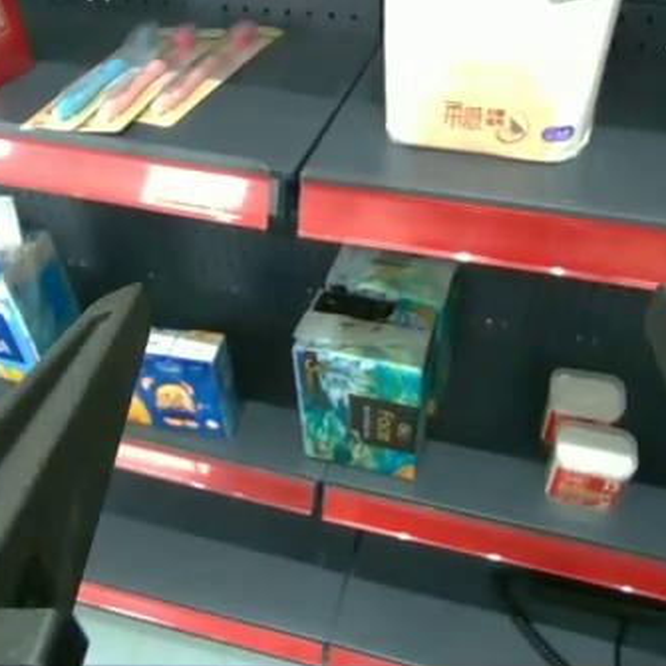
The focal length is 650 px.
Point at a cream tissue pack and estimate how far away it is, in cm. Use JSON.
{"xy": [498, 30], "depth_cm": 44.0}
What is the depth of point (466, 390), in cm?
83.1
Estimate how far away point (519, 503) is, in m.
0.724
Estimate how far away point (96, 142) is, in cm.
50.7
